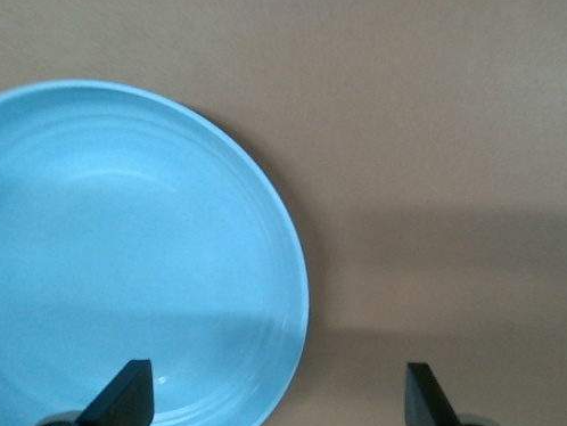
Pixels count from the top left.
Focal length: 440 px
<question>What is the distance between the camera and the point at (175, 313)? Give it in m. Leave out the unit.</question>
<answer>0.232</answer>
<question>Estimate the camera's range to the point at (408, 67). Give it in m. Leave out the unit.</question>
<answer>0.204</answer>
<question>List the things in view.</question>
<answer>Blue plate, two dark gripper fingers, tan surface</answer>
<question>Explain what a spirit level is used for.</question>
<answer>A spirit level is used to check whether a surface is perfectly horizontal or vertical.</answer>
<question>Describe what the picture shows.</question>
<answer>A round blue plate sits on a plain tan surface, partly cut off at the left, with two dark gripper fingers reaching in from the bottom edge.</answer>
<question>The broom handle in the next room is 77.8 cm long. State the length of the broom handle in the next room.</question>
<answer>The broom handle is 77.8 cm long.</answer>
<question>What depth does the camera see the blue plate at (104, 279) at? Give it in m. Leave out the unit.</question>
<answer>0.232</answer>
